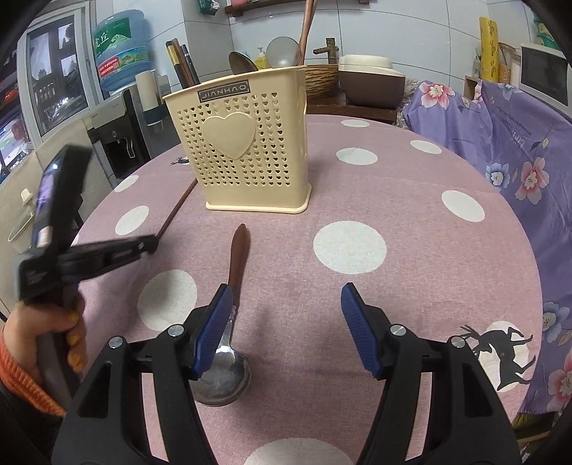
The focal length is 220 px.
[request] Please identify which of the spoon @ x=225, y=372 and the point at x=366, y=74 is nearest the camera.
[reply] the spoon @ x=225, y=372
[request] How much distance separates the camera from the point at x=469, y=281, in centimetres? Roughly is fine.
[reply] about 15 centimetres
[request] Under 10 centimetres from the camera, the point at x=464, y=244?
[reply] no
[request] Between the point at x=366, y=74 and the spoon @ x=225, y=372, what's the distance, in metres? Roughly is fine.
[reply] about 0.75 metres
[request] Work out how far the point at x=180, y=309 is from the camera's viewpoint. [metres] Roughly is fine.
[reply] about 0.17 metres
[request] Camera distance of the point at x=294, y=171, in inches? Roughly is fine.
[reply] about 8 inches
